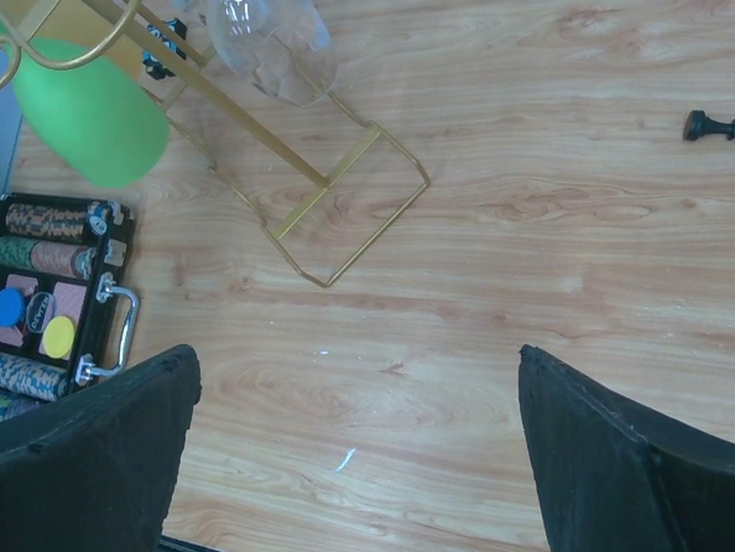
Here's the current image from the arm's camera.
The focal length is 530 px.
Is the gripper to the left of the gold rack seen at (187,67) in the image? no
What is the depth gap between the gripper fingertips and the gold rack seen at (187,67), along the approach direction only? 9.2in
